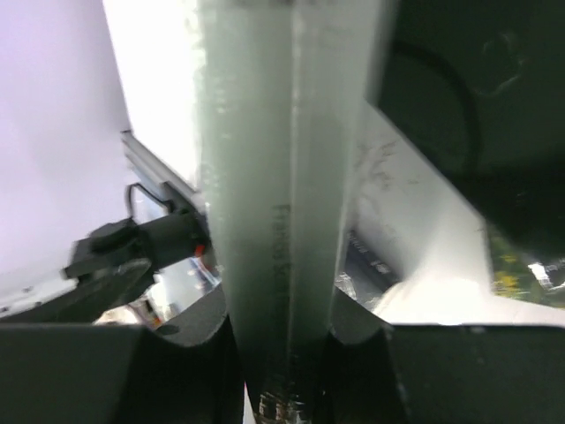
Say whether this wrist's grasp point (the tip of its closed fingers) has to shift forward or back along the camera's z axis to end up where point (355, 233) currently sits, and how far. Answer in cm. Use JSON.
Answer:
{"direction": "forward", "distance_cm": 7.2}

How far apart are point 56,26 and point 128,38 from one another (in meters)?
0.170

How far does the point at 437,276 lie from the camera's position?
18.0cm

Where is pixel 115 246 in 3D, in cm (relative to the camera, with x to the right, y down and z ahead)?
(-18.2, 3.7, 37.7)

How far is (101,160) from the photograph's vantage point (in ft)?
2.140

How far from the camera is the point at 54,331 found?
3.4 centimetres

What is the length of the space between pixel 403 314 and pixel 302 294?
0.165 meters

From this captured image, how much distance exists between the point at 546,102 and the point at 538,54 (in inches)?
0.48

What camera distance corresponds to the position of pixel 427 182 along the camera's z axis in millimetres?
167

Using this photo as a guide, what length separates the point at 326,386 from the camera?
0.074m

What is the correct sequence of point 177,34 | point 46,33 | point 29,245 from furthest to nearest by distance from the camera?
point 29,245
point 46,33
point 177,34

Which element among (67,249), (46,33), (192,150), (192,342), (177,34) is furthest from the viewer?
(67,249)

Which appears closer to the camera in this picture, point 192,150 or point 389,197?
point 389,197

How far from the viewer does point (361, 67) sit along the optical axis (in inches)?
1.78

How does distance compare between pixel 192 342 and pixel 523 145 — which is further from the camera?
pixel 523 145

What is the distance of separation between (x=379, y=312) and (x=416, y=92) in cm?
15.2

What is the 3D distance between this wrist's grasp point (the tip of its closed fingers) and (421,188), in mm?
82

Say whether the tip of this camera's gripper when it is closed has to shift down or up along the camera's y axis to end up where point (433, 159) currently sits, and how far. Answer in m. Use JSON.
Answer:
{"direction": "up", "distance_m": 0.040}

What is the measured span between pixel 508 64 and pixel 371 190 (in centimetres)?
10.9

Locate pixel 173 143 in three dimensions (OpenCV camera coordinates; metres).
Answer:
(-0.137, -0.089, 0.440)

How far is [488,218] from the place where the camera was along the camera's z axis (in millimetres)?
114

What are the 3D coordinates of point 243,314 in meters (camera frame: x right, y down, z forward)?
(-0.008, 0.020, 0.070)

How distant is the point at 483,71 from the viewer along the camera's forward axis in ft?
0.324

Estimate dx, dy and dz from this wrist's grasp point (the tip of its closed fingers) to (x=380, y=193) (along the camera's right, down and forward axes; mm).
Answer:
(58, -32, 44)

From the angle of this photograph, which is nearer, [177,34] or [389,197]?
[389,197]

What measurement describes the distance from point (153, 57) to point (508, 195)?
409 mm

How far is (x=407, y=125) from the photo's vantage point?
0.408 ft
